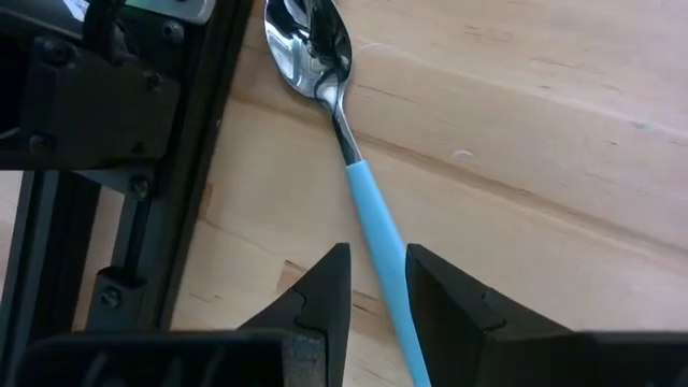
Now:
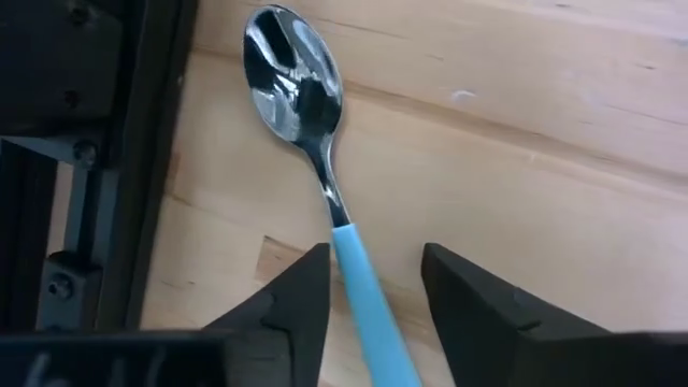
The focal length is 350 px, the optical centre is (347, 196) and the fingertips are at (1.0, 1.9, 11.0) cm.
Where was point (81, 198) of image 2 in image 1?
[130, 223]
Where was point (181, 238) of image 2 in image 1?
[210, 257]
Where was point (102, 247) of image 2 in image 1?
[147, 264]
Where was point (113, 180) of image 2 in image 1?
[159, 207]
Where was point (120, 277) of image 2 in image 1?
[158, 290]
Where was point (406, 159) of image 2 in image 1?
[412, 202]
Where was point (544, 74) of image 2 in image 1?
[530, 143]
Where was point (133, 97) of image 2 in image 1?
[182, 140]
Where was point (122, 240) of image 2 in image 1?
[162, 258]
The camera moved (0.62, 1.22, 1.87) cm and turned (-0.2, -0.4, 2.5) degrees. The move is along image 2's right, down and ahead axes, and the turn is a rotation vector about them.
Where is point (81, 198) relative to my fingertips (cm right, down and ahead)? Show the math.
In image 1: (130, 223)
Lens distortion: small
Without the rotation = (130, 223) rotated by (0.2, 0.4, -2.5) degrees = (135, 231)
Disparity in x = 135 − 81 = 54 px
Pixels from centre = 135 − 347 = -212 px
Depth = (focal length × move right − pixels from centre × move ahead) ÷ disparity = (350 × 0.62 − (-212) × 1.87) ÷ 54 = (217 − (-396.44)) ÷ 54 = 613.44 ÷ 54 = 11.4 cm
Right of the camera = (x − centre x) × depth ÷ focal length = (81 − 347) × 11.4 ÷ 350 = -8.7 cm
Down from the camera = (y − centre y) × depth ÷ focal length = (198 − 196) × 11.4 ÷ 350 = 0.1 cm
From the fingertips = (right, down, depth) − fingertips = (-8.7, 0.1, 11.4) − (1.0, 1.9, 11.0) = (-9.7, -1.8, 0.4) cm
Between the fingers? no
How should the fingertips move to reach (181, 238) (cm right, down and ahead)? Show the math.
In image 1: (210, 257)
Lens distortion: small
Without the rotation = (210, 257) rotated by (0.2, 0.4, -2.5) degrees = (216, 261)
Disparity in x = 216 − 181 = 35 px
Pixels from centre = 216 − 347 = -131 px
Depth = (focal length × move right − pixels from centre × move ahead) ÷ disparity = (350 × 0.62 − (-131) × 1.87) ÷ 35 = (217 − (-244.97)) ÷ 35 = 461.97 ÷ 35 = 13.2 cm
Right of the camera = (x − centre x) × depth ÷ focal length = (181 − 347) × 13.2 ÷ 350 = -6.3 cm
Down from the camera = (y − centre y) × depth ÷ focal length = (238 − 196) × 13.2 ÷ 350 = 1.6 cm
From the fingertips = (right, down, depth) − fingertips = (-6.3, 1.6, 13.2) − (1.0, 1.9, 11.0) = (-7.3, -0.3, 2.2) cm
Between the fingers? no
